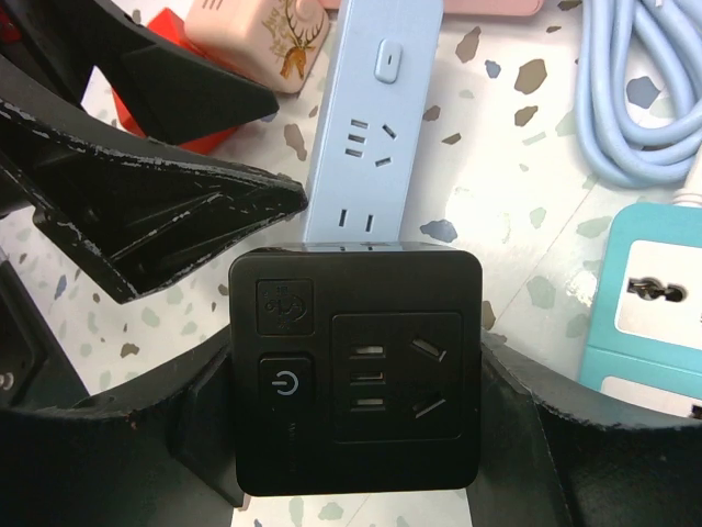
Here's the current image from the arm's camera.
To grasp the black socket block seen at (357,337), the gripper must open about 58mm.
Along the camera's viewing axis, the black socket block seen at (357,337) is 102mm out.
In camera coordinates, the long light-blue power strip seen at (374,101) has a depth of 179mm.
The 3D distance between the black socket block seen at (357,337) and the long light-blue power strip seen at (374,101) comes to 116mm.
